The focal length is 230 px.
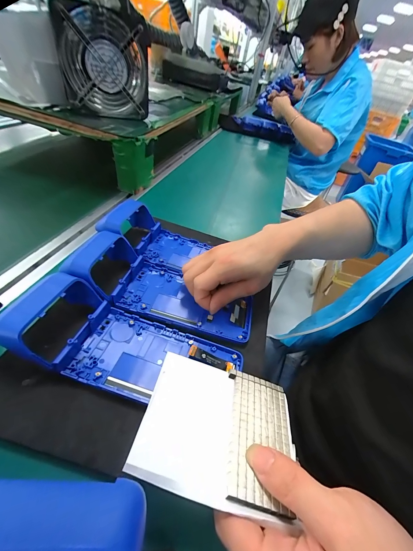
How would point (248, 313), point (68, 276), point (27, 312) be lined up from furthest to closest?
point (248, 313)
point (68, 276)
point (27, 312)

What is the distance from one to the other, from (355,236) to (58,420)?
0.402 meters

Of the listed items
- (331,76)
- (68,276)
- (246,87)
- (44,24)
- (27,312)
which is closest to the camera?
(27,312)

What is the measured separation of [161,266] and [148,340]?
11.6 cm

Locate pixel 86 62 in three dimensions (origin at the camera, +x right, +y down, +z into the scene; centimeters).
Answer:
(-20.9, -37.2, 43.5)

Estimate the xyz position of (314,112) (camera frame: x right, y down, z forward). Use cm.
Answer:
(45.2, -67.6, 98.0)

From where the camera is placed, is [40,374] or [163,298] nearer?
[40,374]

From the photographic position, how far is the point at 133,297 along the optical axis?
0.285 metres

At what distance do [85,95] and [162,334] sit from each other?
0.477 m

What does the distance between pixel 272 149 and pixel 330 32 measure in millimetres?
389

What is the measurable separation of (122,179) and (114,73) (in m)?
0.180

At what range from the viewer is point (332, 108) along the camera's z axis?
2.872 feet

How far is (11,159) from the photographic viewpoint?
548 mm

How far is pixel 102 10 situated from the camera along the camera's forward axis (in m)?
0.381

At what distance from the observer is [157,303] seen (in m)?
0.287

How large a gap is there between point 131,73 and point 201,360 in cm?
52.7

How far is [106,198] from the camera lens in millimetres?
521

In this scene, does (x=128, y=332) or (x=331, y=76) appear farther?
(x=331, y=76)

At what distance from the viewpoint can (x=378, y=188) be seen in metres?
0.320

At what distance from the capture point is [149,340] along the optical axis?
0.815 feet

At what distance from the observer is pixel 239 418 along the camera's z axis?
0.179 metres

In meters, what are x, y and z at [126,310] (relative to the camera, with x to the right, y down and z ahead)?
(-0.090, 0.041, 0.268)

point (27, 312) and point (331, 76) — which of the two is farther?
point (331, 76)
